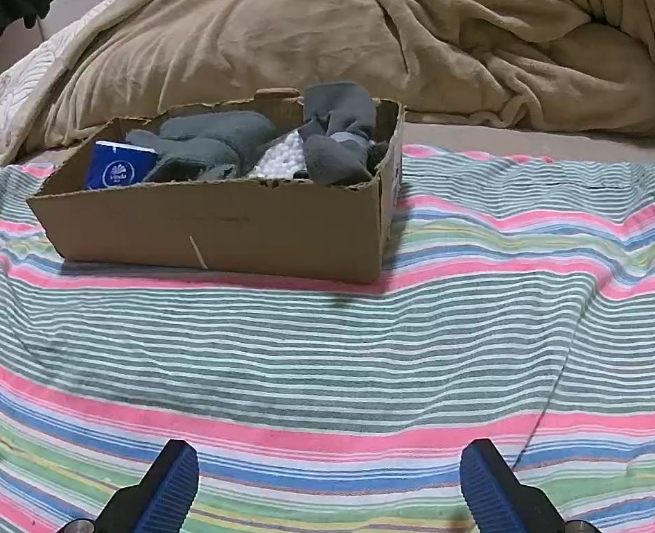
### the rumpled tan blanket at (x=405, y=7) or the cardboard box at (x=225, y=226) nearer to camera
The cardboard box

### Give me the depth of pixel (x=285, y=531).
0.155 m

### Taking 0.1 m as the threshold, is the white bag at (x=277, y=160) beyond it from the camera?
Yep

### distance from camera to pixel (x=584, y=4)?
0.403 m

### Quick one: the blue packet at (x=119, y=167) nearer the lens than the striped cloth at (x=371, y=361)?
Nope

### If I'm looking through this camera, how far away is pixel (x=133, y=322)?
0.231 m

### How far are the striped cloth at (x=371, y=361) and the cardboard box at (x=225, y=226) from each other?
0.109 m

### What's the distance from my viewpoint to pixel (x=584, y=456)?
0.148 m

